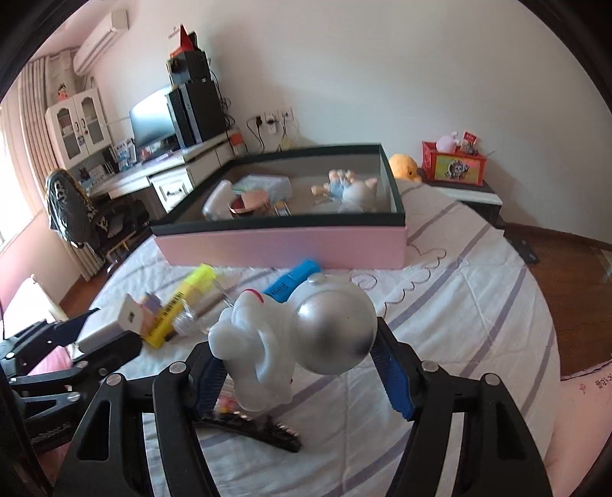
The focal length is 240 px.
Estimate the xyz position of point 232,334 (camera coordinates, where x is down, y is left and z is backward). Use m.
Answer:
(0.026, 0.025, -0.080)

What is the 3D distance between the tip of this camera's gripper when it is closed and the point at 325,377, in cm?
4.5

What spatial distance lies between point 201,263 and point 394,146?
1275mm

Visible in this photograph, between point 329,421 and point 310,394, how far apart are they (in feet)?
0.075

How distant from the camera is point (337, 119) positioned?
112.9cm

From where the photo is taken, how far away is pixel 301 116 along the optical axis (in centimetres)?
116.3

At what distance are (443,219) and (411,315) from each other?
152 mm

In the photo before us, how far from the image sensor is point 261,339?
0.080m

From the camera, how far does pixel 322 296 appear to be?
0.294ft

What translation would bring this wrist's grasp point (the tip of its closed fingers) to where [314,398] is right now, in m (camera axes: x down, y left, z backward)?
(0.051, -0.008, -0.003)

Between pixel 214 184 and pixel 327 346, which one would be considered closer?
pixel 327 346

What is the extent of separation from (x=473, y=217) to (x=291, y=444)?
30.8 cm

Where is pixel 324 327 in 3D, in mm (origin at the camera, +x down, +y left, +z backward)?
(24, -9, -84)

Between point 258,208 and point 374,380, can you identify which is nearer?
point 374,380

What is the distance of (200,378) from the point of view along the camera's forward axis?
69mm

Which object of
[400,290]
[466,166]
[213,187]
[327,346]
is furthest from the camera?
[466,166]

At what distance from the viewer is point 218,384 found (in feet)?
0.267

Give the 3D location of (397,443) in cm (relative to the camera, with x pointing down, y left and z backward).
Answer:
(10.5, -5.5, -9.8)

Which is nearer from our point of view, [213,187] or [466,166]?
[213,187]

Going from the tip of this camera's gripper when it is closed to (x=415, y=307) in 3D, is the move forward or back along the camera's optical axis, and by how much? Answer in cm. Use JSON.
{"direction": "forward", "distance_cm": 4.0}

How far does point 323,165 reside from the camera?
0.380m

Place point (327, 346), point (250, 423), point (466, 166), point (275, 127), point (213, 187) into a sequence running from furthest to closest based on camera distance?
point (275, 127), point (466, 166), point (213, 187), point (250, 423), point (327, 346)

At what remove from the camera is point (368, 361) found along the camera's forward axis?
0.145 meters

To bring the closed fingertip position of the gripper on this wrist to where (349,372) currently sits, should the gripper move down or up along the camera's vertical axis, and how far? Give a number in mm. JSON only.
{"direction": "down", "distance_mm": 37}

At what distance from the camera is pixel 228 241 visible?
0.227 meters

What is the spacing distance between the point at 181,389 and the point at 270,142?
4.776 feet

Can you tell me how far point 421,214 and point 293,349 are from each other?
9.78 inches
